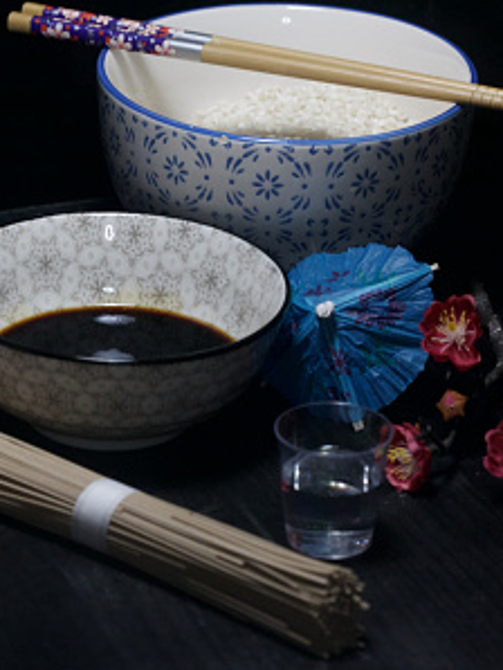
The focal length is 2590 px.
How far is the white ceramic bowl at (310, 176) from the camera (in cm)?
91.3
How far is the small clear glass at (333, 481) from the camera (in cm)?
82.3
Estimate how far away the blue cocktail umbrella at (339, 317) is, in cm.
87.5
